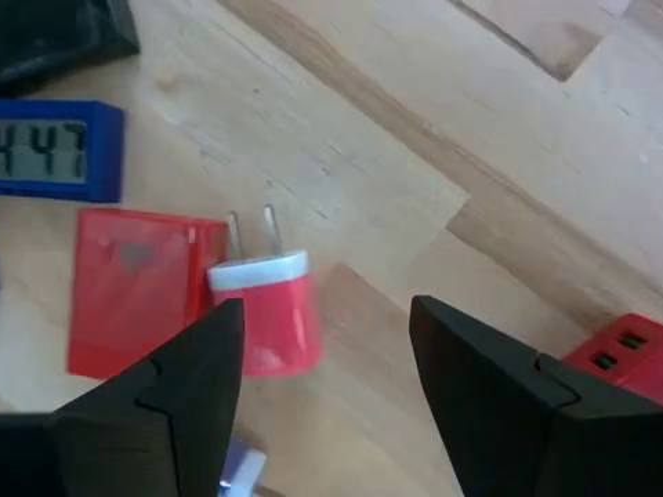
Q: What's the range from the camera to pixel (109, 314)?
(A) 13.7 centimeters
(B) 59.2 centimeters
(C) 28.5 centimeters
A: A
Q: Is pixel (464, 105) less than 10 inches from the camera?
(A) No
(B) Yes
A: B
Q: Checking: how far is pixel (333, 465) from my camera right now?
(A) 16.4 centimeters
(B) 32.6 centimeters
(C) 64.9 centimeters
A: A
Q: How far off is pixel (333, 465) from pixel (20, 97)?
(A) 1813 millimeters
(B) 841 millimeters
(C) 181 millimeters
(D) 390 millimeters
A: C
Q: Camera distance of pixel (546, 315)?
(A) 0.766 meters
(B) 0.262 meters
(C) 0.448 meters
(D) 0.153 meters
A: D
